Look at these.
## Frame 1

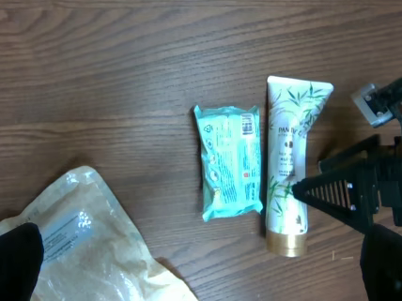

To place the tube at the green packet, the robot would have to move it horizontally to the left in the image.
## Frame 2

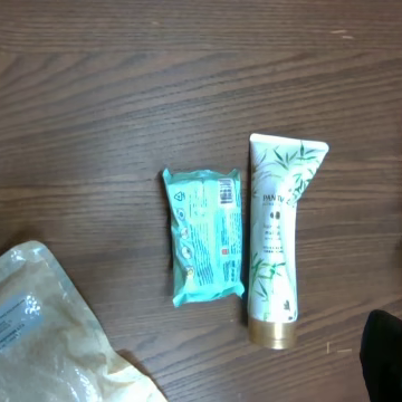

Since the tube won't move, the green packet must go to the right in the image to meet it.
